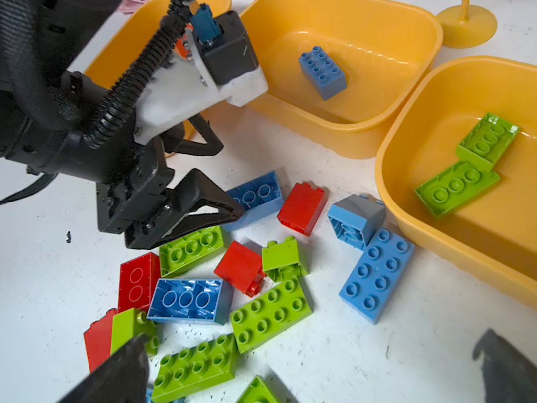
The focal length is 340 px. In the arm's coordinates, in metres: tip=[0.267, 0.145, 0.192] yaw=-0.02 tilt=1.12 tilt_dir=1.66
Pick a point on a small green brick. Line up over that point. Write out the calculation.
Small green brick: pixel (445, 192)
Spot straight below the gripper: (372, 396)
Offset right in the image: about 0.078 m
Offset up in the image: about 0.134 m
Image right, in the arm's axes = (cos(yaw), sin(yaw)) = (cos(-0.02), sin(-0.02)) = (1.000, -0.020)
Image up, in the arm's axes = (-sin(yaw), cos(yaw)) = (0.020, 1.000)
Move = offset right * image right + offset up * image up = 0.078 * (1.000, -0.020) + 0.134 * (0.020, 1.000) = (0.081, 0.132) m
New position = tip + move = (0.267, 0.145) + (0.081, 0.132) = (0.348, 0.277) m
Length of the move = sqrt(0.081^2 + 0.132^2) = 0.155 m
Lined up before moving (within 0.02 m)? 0.155 >= 0.02, so no
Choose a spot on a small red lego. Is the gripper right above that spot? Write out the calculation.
Small red lego: pixel (140, 271)
Spot straight below the gripper: (372, 396)
Offset right in the image: about -0.202 m
Offset up in the image: about 0.094 m
Image right, in the arm's axes = (cos(yaw), sin(yaw)) = (cos(-0.02), sin(-0.02)) = (1.000, -0.020)
Image up, in the arm's axes = (-sin(yaw), cos(yaw)) = (0.020, 1.000)
Move = offset right * image right + offset up * image up = -0.202 * (1.000, -0.020) + 0.094 * (0.020, 1.000) = (-0.200, 0.098) m
New position = tip + move = (0.267, 0.145) + (-0.200, 0.098) = (0.067, 0.243) m
Length of the move = sqrt((-0.200)^2 + 0.098^2) = 0.223 m
Lined up (within 0.02 m)? 0.223 >= 0.02, so no
